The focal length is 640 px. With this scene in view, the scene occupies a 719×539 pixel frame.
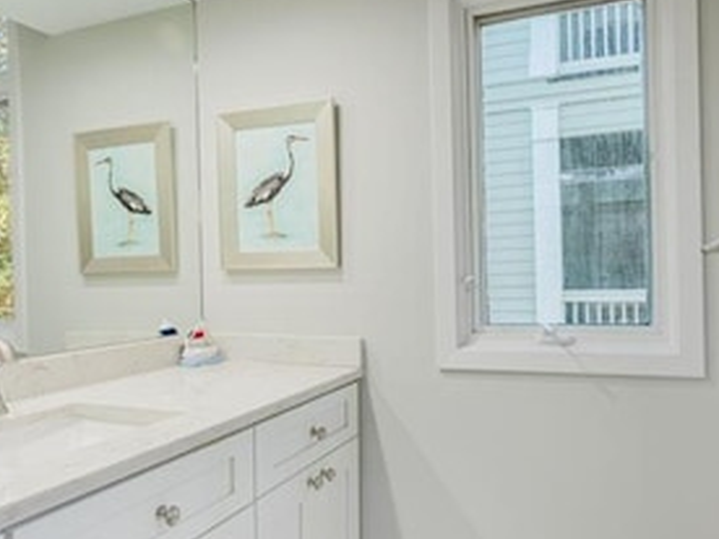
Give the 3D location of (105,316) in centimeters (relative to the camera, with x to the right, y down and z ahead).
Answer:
(-78, 15, 191)

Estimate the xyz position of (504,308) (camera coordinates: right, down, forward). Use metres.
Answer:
(0.43, 0.12, 1.93)

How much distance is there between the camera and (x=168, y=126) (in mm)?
2132

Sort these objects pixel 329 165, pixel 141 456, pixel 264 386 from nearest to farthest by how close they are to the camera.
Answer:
pixel 141 456, pixel 264 386, pixel 329 165

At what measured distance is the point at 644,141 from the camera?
1.78 metres

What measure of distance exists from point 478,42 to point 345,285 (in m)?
0.84

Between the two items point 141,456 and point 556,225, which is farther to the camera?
point 556,225

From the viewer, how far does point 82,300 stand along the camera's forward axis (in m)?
1.85

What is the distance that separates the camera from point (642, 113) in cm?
179

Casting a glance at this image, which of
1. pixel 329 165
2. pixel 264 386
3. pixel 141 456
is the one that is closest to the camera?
pixel 141 456

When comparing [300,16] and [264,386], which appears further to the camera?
[300,16]

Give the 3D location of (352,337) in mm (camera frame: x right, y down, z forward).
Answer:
(-26, 216, 1987)

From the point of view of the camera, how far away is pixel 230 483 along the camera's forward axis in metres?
1.29

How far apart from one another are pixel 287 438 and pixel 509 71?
1.24m

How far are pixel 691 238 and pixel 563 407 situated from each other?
21.7 inches

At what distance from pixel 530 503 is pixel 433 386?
1.37 feet

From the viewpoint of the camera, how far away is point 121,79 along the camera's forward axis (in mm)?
2028

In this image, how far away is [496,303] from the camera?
76.4 inches

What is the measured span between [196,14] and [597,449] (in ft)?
6.16

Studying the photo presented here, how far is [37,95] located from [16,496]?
4.21 ft

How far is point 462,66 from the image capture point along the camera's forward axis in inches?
75.5

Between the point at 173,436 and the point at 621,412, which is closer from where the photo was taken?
the point at 173,436

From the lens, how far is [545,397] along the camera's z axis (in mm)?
1787
